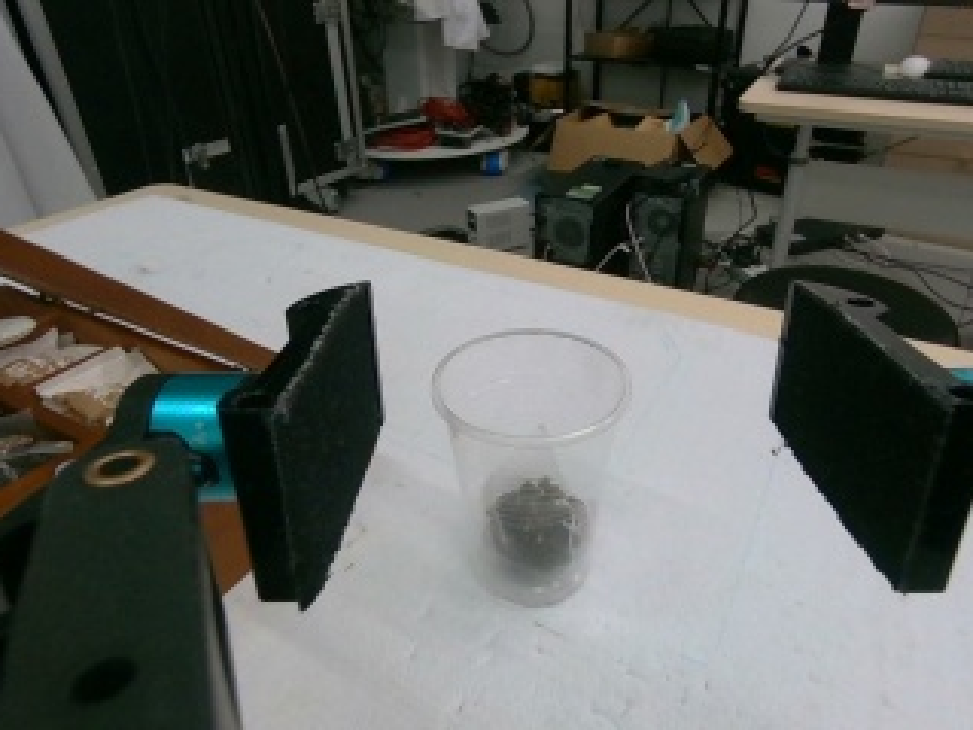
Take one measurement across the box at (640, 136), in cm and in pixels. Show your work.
True size ≈ 69.2 cm
Edge pixels: (554, 138), (721, 135)
Apparent size = √((721 − 554)² + (138 − 135)²) = 167 px
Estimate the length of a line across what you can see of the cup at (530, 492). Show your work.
True size ≈ 10.7 cm
Edge pixels: (530, 330), (530, 603)
Apparent size = 603 − 330 = 273 px
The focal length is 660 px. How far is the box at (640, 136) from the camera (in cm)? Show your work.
Distance = focal length × true size ÷ apparent size = 660 × 69.2 ÷ 167 = 273.5 cm
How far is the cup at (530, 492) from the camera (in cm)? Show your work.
Distance = focal length × true size ÷ apparent size = 660 × 10.7 ÷ 273 = 25.9 cm
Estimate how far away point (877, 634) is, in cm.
25.3
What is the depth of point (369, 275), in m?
0.523
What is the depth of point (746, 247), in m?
2.181
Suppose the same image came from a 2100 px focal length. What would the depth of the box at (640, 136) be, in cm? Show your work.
Distance = focal length × true size ÷ apparent size = 2100 × 69.2 ÷ 167 = 870.2 cm
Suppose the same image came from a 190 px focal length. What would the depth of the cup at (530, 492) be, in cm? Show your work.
Distance = focal length × true size ÷ apparent size = 190 × 10.7 ÷ 273 = 7.4 cm
